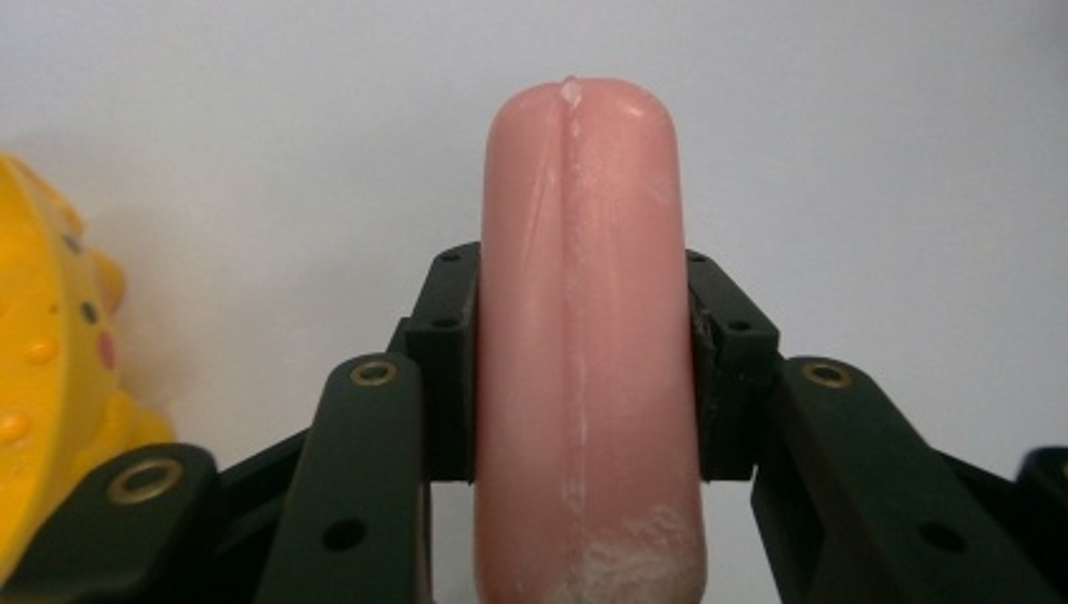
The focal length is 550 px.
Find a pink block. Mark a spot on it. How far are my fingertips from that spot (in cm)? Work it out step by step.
Where the fingertips would meet: at (558, 278), depth ≈ 10.8 cm
Pink block: at (588, 486), depth ≈ 7.3 cm
Ahead = object depth − fingertip depth = 7.3 − 10.8 = -3.5 cm
Right of the fingertips ≈ 0.3 cm
Down from the fingertips ≈ 2.9 cm
Distance = √(ahead² + right² + down²) = √((-3.5)² + 0.3² + 2.9²) = 4.6 cm
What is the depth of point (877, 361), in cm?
20.6
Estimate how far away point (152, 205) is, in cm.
19.7
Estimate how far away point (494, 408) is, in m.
0.08
